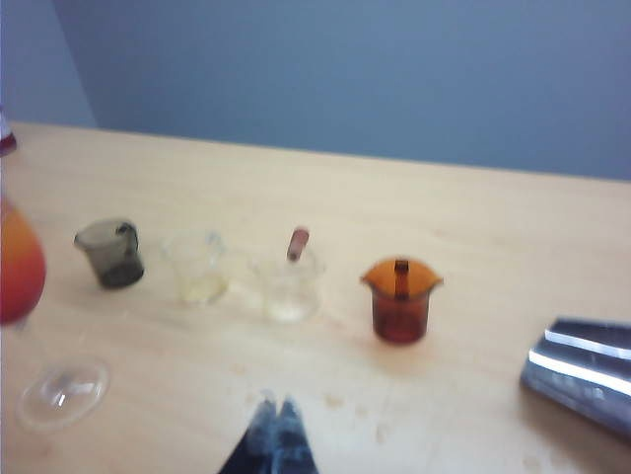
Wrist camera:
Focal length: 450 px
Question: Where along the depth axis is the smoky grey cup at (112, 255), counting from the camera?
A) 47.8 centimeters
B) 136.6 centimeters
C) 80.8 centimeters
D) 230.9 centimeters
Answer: A)

